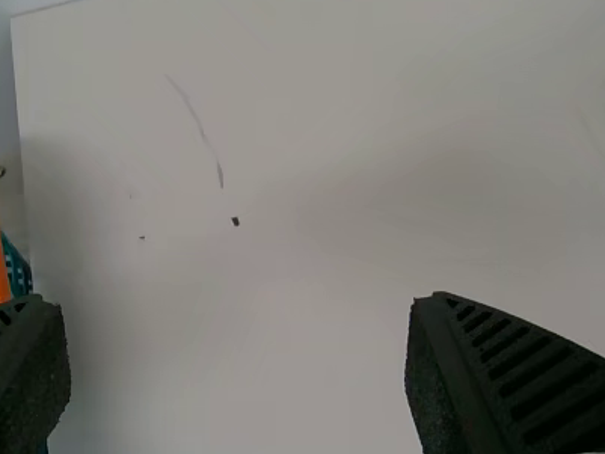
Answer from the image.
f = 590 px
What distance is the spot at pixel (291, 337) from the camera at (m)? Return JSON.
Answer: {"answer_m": 0.326}
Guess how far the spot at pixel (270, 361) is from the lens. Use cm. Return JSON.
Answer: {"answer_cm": 32.0}
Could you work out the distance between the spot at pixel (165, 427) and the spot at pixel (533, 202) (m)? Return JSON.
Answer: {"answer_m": 0.248}
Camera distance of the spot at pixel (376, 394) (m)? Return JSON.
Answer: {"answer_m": 0.310}
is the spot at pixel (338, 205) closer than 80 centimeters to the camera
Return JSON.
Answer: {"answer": true}
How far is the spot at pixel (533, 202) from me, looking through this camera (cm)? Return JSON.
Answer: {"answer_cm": 35.7}
